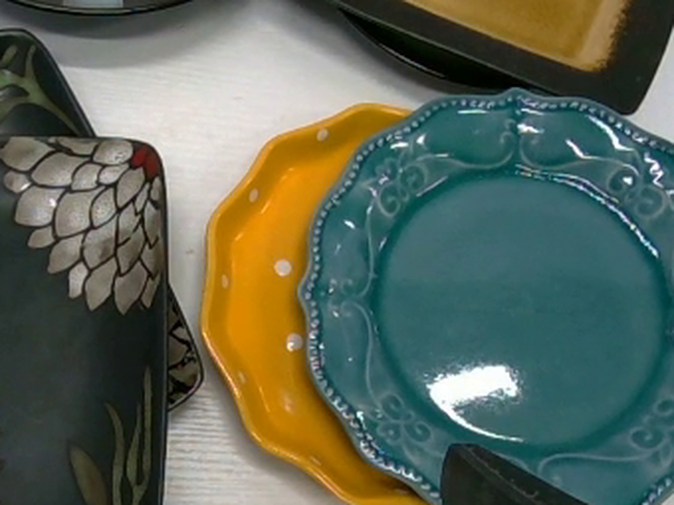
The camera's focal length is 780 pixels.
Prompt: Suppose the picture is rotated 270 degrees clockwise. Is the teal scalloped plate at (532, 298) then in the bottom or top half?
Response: top

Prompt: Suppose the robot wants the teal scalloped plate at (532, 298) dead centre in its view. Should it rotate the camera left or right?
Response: right

